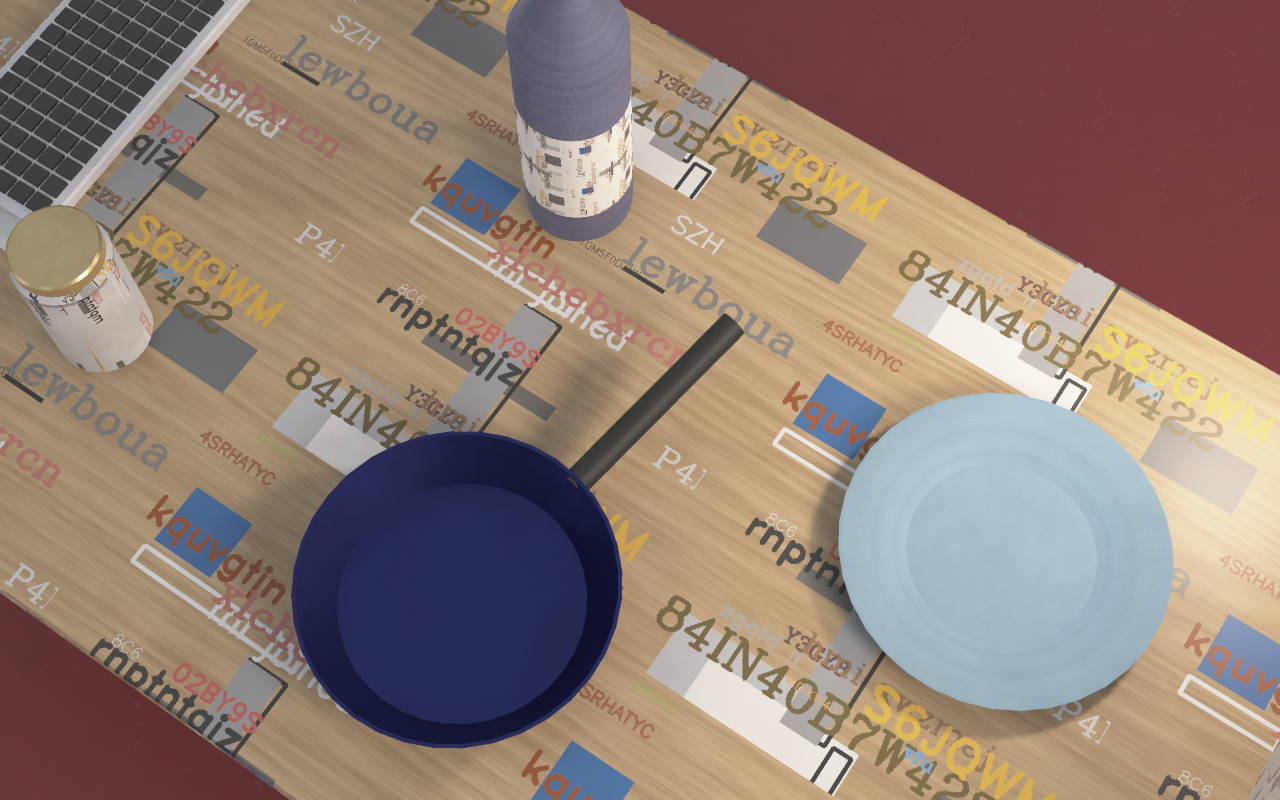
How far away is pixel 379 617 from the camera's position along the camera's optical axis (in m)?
1.361

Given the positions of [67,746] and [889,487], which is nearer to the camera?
[889,487]

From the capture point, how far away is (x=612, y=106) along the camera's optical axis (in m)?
1.326

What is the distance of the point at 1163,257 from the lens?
2252 mm

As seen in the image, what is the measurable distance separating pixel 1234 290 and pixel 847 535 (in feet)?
3.483

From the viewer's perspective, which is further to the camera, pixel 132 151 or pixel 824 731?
pixel 132 151

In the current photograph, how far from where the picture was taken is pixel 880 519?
1382mm

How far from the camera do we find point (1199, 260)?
7.382 feet

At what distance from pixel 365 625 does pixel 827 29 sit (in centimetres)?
129.5

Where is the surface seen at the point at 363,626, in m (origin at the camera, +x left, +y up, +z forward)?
(0.205, -0.168, 1.358)

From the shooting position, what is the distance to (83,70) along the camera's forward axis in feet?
5.038

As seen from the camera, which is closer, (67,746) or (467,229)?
(467,229)

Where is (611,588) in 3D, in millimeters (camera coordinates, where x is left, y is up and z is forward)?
(21, -137, 1335)

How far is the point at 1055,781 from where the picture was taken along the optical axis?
1.314 meters

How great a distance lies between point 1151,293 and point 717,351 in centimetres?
103.1

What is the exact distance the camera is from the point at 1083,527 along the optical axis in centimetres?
138.6

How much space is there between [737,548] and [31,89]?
0.704 meters
